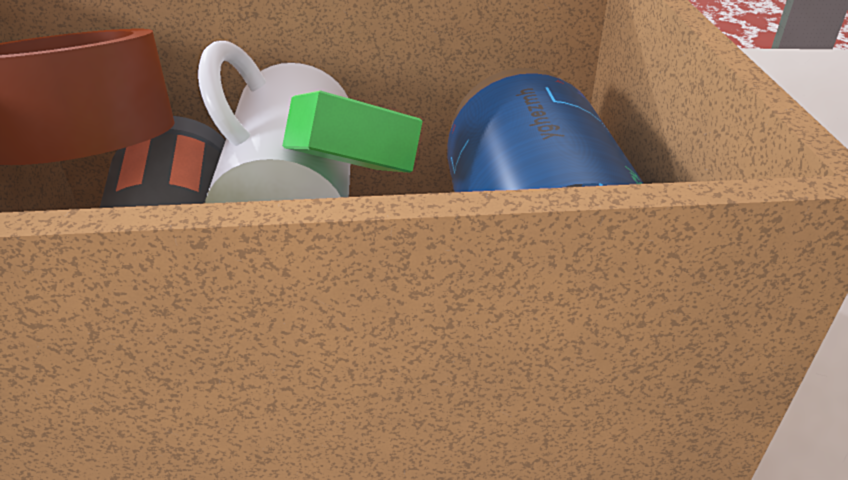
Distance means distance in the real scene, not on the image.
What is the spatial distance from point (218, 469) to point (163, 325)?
78mm

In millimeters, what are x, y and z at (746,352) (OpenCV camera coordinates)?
(111, 39, 232)

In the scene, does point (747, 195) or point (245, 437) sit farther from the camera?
point (245, 437)

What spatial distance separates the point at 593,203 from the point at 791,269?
0.231 feet

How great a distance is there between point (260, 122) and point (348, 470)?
6.86 inches

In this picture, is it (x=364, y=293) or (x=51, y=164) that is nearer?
(x=364, y=293)

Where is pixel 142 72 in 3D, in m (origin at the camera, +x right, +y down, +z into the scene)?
(-0.137, -0.082, 0.327)

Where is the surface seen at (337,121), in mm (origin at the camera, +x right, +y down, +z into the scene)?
(-37, -51, 288)

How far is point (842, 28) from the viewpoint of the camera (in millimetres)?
3189

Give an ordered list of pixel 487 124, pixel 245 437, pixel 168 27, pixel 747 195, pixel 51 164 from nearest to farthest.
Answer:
pixel 747 195
pixel 245 437
pixel 487 124
pixel 168 27
pixel 51 164

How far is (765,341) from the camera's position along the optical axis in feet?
0.750

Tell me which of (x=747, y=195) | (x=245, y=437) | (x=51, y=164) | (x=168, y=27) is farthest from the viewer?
(x=51, y=164)

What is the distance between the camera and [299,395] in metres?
0.232

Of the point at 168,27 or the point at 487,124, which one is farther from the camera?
the point at 168,27

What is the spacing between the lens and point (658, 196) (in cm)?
19.4

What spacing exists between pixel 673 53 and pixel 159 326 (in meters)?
0.252

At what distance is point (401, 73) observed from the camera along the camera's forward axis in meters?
0.425

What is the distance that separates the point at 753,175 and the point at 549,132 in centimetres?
8.7

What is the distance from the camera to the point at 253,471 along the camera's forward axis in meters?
0.258

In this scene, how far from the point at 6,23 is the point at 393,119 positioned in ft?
0.846

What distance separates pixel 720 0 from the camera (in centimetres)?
351.1

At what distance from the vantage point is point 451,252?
7.72 inches

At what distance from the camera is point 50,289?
7.71 inches
